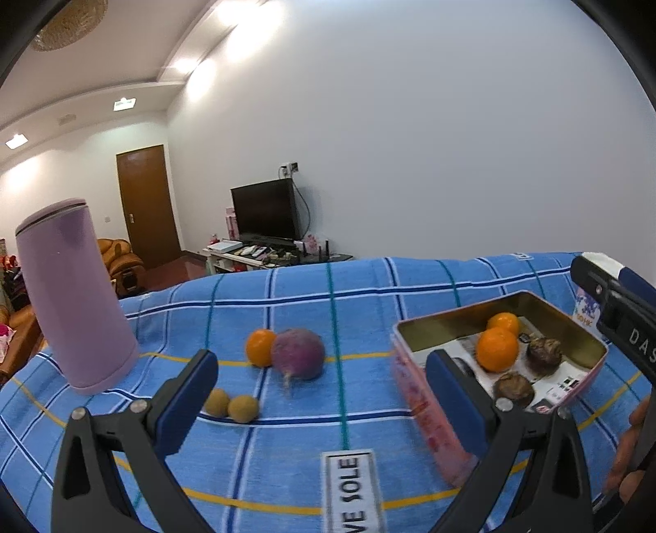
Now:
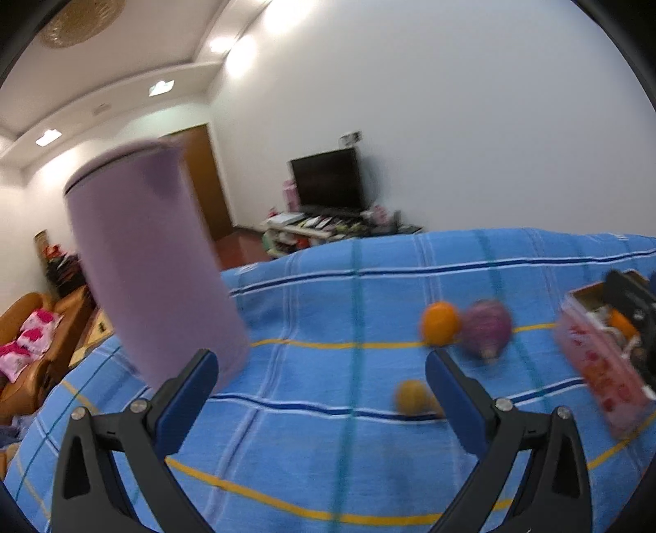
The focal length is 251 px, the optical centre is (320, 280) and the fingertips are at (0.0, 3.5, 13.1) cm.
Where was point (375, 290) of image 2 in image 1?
[223, 317]
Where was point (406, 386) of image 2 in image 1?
[214, 394]
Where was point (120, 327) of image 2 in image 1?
[51, 340]
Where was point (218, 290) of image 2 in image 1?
[117, 314]
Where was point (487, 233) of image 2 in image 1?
[336, 267]
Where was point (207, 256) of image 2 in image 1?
[110, 289]
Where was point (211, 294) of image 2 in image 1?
[112, 318]
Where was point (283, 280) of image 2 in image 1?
[166, 306]
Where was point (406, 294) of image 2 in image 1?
[247, 322]
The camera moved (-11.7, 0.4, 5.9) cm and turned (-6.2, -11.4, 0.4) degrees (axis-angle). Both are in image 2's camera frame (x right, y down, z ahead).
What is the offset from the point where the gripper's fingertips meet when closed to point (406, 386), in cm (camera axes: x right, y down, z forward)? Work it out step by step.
Match in image 1: (214, 394)
Lens distortion: too large to triangulate
Depth by eye ≈ 15.7 cm
Right of the camera ≈ 6.0 cm
Down from the camera ≈ 7.4 cm
From the fingertips = (right, down, depth) - fingertips = (6.0, 7.4, 15.7) - (0.0, 3.5, 13.1) = (6.0, 3.9, 2.6) cm
If I closed now, would that point be between the fingertips? no
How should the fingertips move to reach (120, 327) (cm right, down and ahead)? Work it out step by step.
Match in image 1: (51, 340)
Lens distortion: too large to triangulate
Depth by eye ≈ 16.4 cm
Right of the camera ≈ -17.5 cm
Down from the camera ≈ 4.1 cm
From the fingertips = (right, down, depth) - fingertips = (-17.5, 4.1, 16.4) - (0.0, 3.5, 13.1) = (-17.5, 0.6, 3.3) cm
If I closed now, would that point be between the fingertips? no
